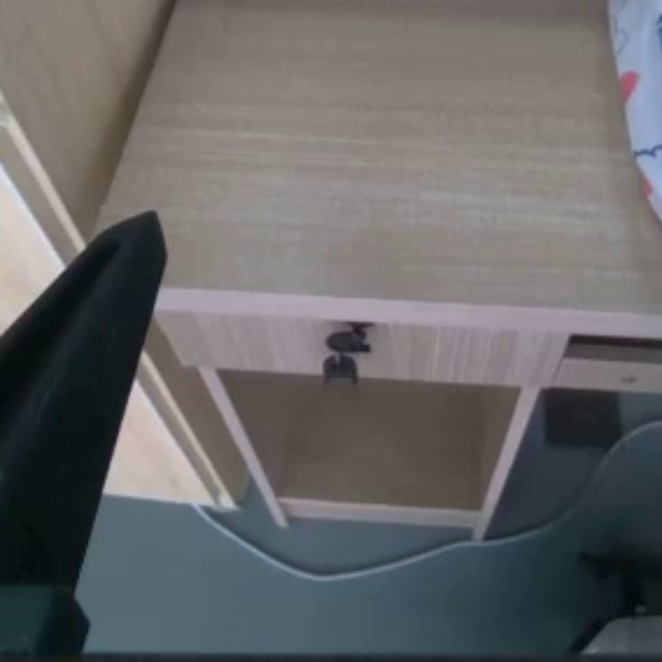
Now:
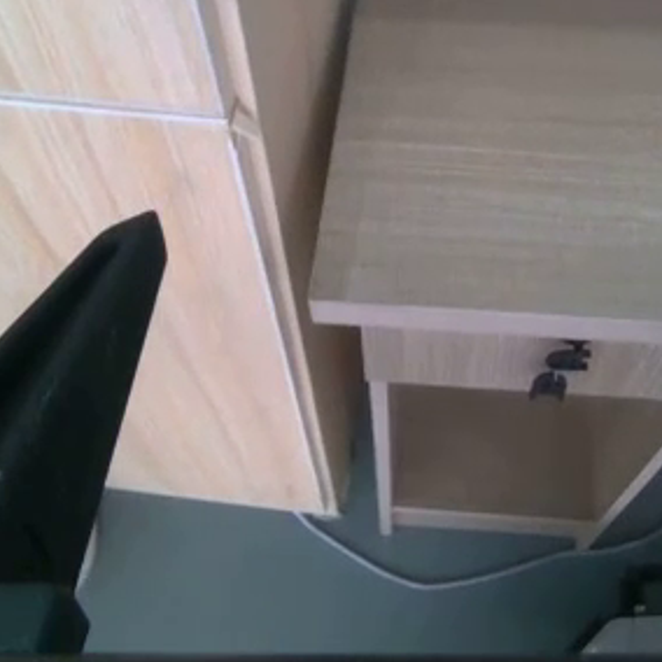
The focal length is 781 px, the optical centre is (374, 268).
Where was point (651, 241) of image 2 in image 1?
[426, 222]
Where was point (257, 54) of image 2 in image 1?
out of view
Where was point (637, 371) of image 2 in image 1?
[435, 354]
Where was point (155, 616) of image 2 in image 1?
hidden
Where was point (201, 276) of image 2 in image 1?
[1, 262]
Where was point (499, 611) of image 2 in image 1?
[392, 602]
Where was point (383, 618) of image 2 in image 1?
[275, 609]
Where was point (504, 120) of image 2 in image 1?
[303, 106]
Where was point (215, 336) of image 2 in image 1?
hidden
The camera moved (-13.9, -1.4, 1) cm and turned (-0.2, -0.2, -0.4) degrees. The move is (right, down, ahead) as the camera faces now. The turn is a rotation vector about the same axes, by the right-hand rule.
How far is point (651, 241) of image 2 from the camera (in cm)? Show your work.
In image 1: (426, 222)
Lens distortion: small
Without the rotation = (426, 222) rotated by (0.2, 0.2, 0.4) degrees = (429, 220)
Shift in x = 429 - 651 = -222 px
Pixels from centre = 429 - 374 = 55 px
Depth = (focal length * move right - pixels from centre * move ahead) / shift = (781 * (-13.9) - 55 * 1) / (-222) = (-10855.9 - 55) / (-222) = -10910.9 / (-222) = 49.1 cm
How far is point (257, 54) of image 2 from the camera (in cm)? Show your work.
In image 1: out of view, so can't triangulate
Depth by eye ~ 40.2 cm
